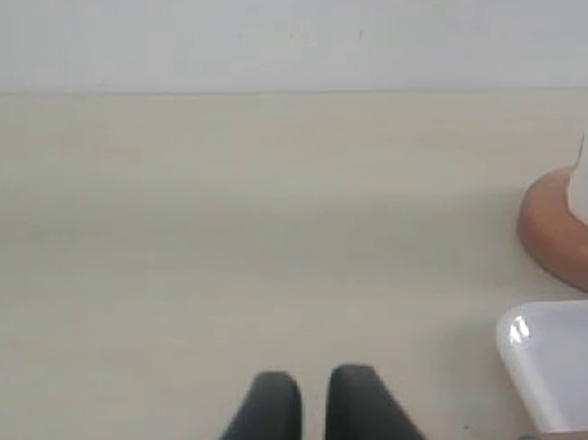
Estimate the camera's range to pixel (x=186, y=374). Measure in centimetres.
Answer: Approx. 40.3 cm.
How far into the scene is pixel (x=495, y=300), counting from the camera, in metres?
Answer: Approx. 0.460 m.
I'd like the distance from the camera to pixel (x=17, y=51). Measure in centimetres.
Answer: Approx. 64.4 cm.
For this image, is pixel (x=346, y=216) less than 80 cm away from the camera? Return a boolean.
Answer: True
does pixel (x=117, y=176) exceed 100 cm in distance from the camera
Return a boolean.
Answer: False
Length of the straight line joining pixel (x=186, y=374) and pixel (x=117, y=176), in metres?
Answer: Approx. 0.198 m.
